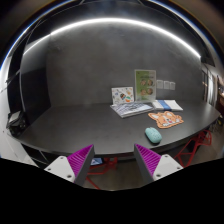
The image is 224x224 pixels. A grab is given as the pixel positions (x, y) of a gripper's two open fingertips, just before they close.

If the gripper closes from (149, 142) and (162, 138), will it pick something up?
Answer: Yes

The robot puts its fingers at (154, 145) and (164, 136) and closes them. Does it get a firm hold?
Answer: No

